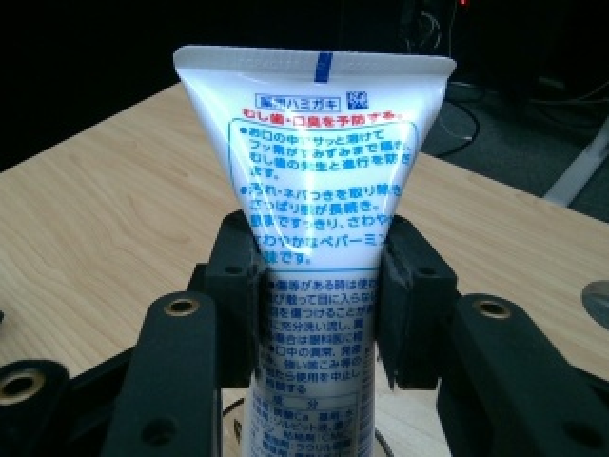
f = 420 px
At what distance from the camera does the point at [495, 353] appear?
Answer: Roughly 6.2 cm
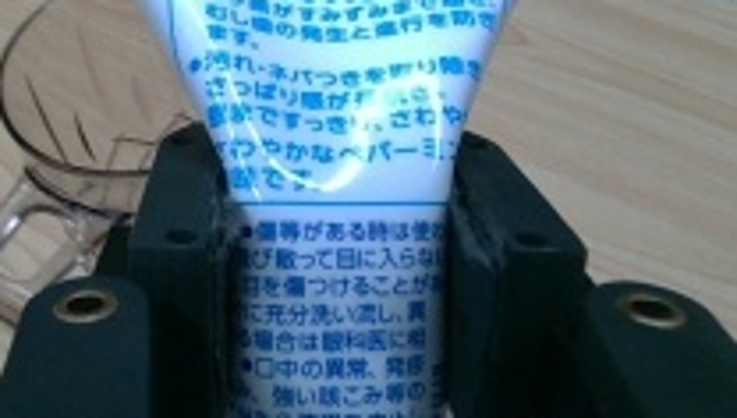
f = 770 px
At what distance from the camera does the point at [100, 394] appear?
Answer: Roughly 5.9 cm
